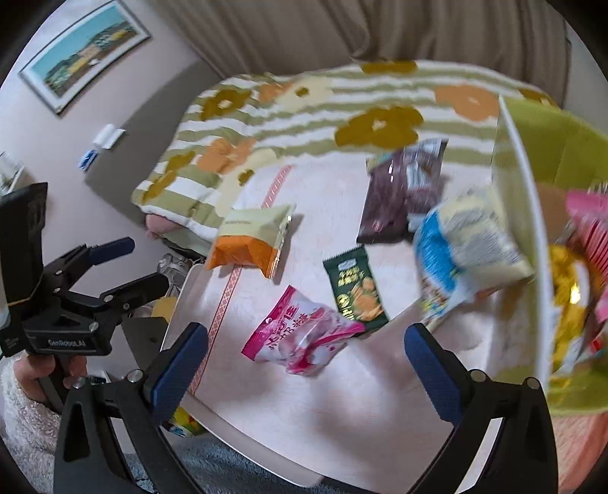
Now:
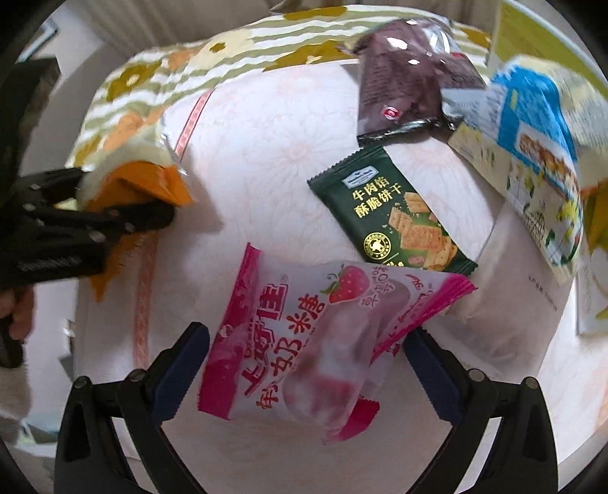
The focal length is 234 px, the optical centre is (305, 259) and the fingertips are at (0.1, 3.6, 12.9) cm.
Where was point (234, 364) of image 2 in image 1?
[267, 335]
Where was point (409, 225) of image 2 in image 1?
[360, 295]
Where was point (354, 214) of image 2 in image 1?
[337, 283]
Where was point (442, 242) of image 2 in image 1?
[373, 306]
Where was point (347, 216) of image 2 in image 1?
[334, 283]
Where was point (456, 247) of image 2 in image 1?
[382, 310]
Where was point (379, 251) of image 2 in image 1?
[342, 303]
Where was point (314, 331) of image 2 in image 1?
[299, 327]
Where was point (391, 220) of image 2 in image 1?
[352, 290]
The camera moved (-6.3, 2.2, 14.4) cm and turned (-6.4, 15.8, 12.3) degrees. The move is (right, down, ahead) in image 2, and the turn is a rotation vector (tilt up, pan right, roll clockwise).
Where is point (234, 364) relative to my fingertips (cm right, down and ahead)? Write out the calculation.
Match in image 1: (267, 335)
Lens distortion: too large to triangulate
Estimated depth ≈ 11.8 cm
Right of the camera ≈ -4.0 cm
Down from the camera ≈ 5.9 cm
From the fingertips = (right, down, depth) − fingertips = (-4.0, 5.9, 11.8) − (0.1, 3.6, 12.9) = (-4.1, 2.3, -1.1) cm
Would the fingertips close on that exact spot? no
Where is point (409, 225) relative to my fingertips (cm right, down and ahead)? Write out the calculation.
Match in image 1: (360, 295)
Lens distortion: small
Without the rotation = (360, 295) rotated by (6.4, -15.8, -12.3) degrees = (298, 263)
Parallax in x = 298 − 409 = -111 px
Pixels from centre = 298 − 305 = -7 px
Depth = (focal length × move right − pixels from centre × move ahead) ÷ parallax = (234 × (-6.3) − (-7) × 14.4) ÷ (-111) = (-1474.2 − (-100.8)) ÷ (-111) = -1373.4 ÷ (-111) = 12.4 cm
Right of the camera ≈ 6.0 cm
Down from the camera ≈ -1.9 cm
From the fingertips = (right, down, depth) − fingertips = (6.0, -1.9, 12.4) − (0.1, 3.6, 12.9) = (5.9, -5.5, -0.5) cm
Would the fingertips close on that exact spot? no
